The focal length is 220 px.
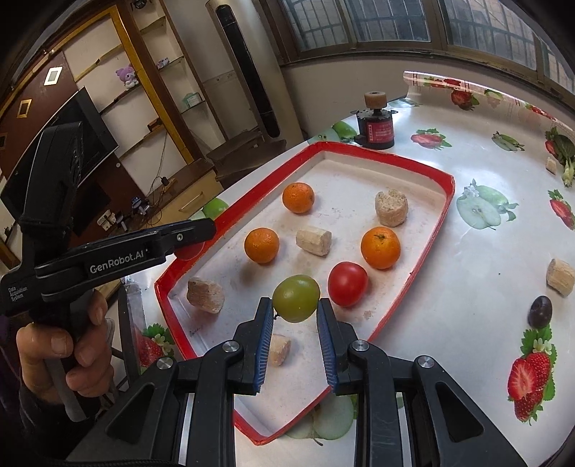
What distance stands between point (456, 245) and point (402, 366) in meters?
0.161

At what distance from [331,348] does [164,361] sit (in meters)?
0.065

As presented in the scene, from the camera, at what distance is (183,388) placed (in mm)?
63

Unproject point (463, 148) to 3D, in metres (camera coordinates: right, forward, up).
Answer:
(0.279, 0.256, 0.163)

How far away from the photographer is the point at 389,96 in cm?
110.1

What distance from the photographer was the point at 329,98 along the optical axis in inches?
58.66

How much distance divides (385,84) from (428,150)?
124.9cm

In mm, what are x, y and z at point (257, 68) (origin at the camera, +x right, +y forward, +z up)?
(-282, 1292, 1393)

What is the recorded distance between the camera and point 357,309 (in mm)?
166

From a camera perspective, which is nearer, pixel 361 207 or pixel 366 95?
pixel 361 207

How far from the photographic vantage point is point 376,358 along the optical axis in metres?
0.070

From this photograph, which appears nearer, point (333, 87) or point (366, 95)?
point (366, 95)

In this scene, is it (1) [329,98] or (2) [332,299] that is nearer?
(2) [332,299]

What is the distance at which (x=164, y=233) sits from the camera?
122mm

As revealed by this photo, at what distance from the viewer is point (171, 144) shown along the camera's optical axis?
5.268ft

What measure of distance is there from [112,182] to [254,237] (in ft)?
6.522

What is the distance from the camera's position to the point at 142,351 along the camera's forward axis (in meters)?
0.169

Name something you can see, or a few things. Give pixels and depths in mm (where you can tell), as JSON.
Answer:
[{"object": "dark plum", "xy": [540, 311]}, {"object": "green fruit", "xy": [295, 297], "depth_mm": 115}]
